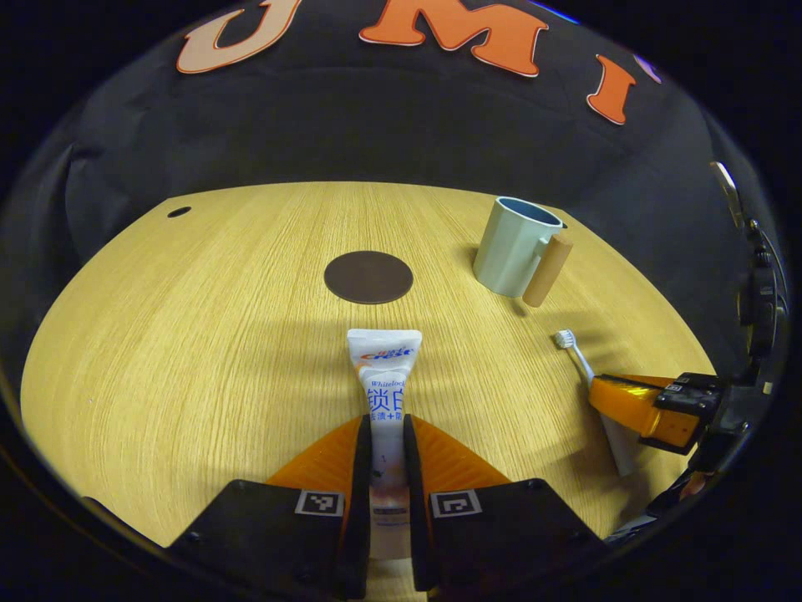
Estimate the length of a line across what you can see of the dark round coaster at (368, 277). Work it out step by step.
True span ≈ 9.2 cm
Edge pixels: (323, 278), (413, 278)
Apparent span = 413 - 323 = 90 px
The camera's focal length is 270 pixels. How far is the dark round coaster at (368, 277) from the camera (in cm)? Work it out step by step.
Depth = focal length * true span / apparent span = 270 * 9.2 / 90 = 27.6 cm
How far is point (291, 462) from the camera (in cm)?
8.6
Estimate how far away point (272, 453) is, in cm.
13.3
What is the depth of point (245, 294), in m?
0.234
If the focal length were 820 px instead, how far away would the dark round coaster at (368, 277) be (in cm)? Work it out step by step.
Depth = focal length * true span / apparent span = 820 * 9.2 / 90 = 83.8 cm
